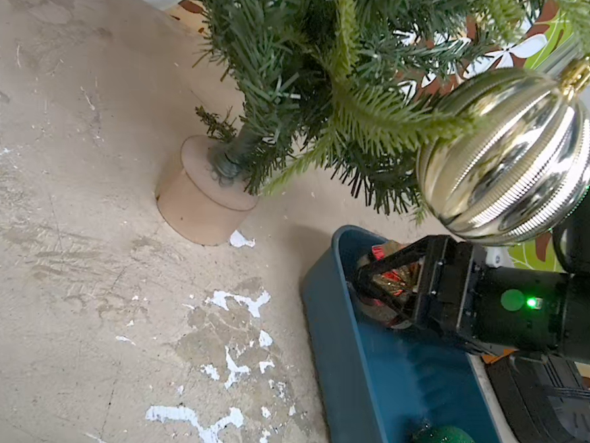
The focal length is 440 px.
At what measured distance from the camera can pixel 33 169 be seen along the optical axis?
0.322m

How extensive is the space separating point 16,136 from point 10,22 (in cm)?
12.8

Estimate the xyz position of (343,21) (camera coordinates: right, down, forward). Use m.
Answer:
(0.020, -0.074, 0.187)

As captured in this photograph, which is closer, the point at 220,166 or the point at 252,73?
the point at 252,73

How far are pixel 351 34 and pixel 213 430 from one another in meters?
0.239

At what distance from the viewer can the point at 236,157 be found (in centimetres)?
36.5

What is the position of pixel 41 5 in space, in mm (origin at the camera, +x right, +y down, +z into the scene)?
(-238, -186, 437)

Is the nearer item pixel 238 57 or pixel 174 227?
pixel 238 57

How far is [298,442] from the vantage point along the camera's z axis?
324 mm

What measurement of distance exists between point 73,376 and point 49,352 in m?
0.019

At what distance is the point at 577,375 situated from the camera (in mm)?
583

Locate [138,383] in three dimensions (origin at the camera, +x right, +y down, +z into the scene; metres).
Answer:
(-0.101, 0.098, 0.275)

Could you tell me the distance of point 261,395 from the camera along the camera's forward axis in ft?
1.076

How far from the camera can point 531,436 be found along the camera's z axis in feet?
1.692

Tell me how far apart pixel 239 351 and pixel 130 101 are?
0.251 m

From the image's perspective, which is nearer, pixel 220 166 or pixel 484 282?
pixel 484 282

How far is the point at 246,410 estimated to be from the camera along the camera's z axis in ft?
1.027

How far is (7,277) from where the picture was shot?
10.39 inches

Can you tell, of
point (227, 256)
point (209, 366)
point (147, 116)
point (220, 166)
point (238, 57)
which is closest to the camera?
point (238, 57)

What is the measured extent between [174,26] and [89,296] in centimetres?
39.9

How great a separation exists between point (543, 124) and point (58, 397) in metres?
0.273

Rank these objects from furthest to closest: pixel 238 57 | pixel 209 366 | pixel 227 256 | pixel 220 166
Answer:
pixel 227 256, pixel 220 166, pixel 209 366, pixel 238 57

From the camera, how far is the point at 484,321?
0.313 metres
